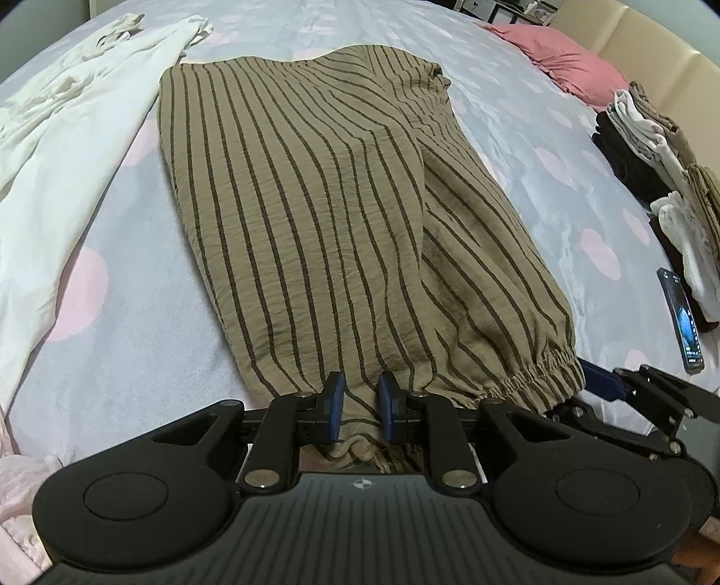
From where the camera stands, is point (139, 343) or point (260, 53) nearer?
point (139, 343)

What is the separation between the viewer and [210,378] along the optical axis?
0.154 metres

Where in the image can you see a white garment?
(68, 158)

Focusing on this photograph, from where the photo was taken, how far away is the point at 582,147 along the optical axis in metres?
0.470

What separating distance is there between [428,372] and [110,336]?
0.566 feet

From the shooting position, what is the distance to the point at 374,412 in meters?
0.144

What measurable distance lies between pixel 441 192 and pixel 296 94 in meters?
0.149

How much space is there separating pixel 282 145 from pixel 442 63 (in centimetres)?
48.6

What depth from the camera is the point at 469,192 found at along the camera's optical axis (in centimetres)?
20.5

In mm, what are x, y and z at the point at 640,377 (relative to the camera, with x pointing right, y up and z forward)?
(175, -49, 152)

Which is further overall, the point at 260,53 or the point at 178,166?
the point at 260,53

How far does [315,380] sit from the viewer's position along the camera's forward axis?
15.3cm

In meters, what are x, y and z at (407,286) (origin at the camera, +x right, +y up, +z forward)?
(0.023, 0.006, 0.165)

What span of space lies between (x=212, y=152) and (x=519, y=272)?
0.193m

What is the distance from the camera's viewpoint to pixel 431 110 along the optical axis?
0.941 feet

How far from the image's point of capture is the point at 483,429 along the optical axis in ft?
0.270

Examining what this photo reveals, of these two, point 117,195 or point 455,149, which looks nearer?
point 117,195

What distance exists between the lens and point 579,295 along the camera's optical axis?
25.6 cm

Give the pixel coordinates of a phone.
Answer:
(682, 315)

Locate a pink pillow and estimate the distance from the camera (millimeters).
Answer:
(563, 63), 755 millimeters
